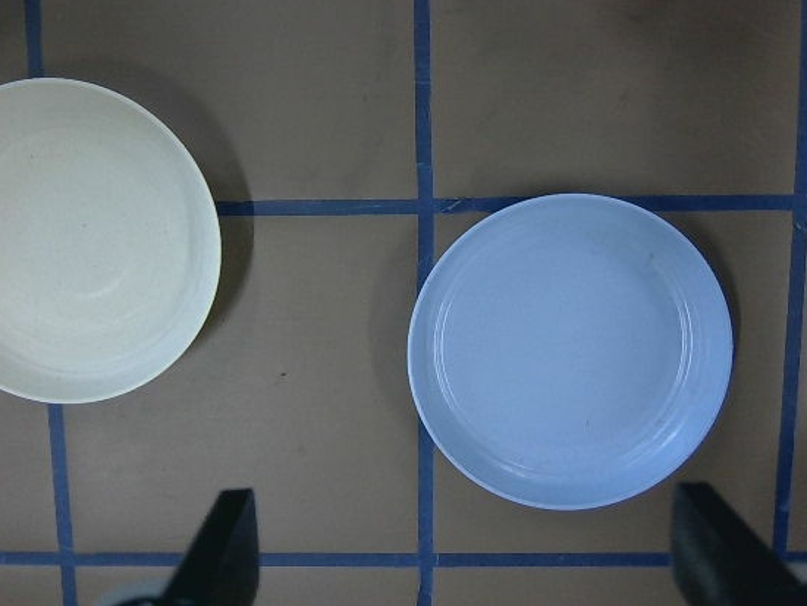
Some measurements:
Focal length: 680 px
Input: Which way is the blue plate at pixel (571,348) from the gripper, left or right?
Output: right
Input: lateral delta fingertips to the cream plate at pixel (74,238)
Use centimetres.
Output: 23.0 cm left
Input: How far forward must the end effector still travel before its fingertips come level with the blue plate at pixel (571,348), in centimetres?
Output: 28.3 cm
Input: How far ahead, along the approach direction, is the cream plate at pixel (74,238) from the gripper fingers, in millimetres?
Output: 285 mm
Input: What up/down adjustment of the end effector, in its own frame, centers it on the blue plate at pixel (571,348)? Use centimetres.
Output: 2.9 cm down
